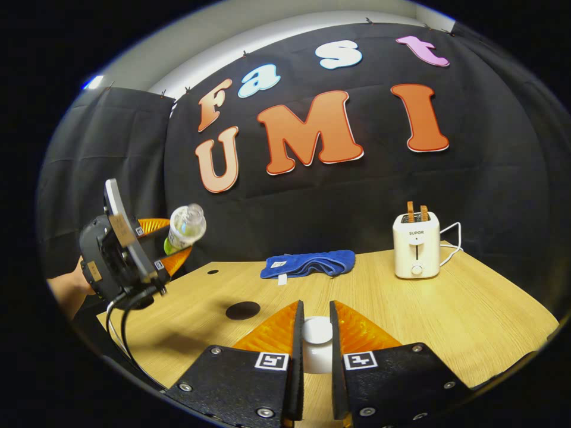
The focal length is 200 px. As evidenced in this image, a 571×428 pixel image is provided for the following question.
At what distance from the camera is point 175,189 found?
3.420 ft

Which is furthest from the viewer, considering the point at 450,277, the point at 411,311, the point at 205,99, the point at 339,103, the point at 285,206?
the point at 205,99

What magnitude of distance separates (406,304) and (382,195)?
1.330 ft

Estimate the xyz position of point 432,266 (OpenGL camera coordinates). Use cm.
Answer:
(34.0, -14.0, -33.3)

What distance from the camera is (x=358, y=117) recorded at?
0.53 m

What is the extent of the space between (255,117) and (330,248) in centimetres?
69.9

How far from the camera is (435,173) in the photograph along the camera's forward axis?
0.45 m

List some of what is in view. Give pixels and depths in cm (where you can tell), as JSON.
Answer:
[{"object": "cream toaster", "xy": [416, 252], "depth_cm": 35.4}, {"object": "folded blue cloth", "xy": [309, 263], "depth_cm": 59.9}, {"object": "wooden bench", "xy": [467, 321]}]

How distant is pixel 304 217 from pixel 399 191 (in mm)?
363

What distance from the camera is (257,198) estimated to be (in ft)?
2.57

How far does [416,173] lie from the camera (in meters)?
0.49

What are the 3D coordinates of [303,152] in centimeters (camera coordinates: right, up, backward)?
(5.8, 25.4, -65.7)

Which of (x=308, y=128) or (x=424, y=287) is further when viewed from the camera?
(x=308, y=128)

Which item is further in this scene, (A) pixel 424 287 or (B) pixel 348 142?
(B) pixel 348 142

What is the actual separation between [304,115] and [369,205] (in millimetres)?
453

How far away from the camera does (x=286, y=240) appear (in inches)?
30.27

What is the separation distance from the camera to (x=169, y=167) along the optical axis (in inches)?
41.97

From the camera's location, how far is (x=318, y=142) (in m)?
0.62
